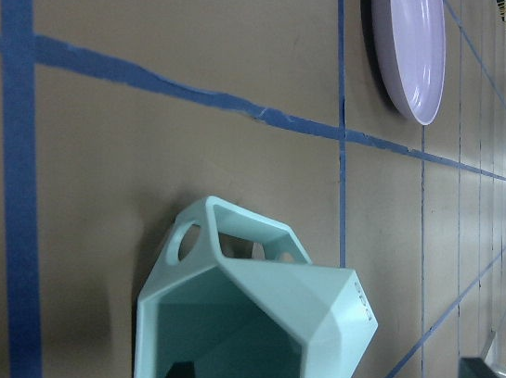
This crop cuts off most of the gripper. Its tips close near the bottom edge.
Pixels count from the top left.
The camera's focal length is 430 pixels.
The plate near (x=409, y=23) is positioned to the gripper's right.
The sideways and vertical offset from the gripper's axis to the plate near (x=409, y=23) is 12 cm right and 23 cm up.
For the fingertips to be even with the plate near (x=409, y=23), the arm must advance 35 cm.
